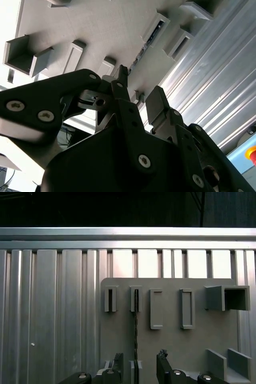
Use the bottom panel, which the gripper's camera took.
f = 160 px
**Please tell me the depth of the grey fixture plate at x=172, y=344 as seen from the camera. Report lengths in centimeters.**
23.9

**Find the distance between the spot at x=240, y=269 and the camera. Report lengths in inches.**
10.0

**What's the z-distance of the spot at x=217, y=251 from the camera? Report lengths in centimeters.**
25.4

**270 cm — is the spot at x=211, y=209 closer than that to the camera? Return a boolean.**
True

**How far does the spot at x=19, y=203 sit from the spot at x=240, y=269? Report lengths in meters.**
1.365

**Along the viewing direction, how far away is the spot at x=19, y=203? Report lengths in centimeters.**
108.1

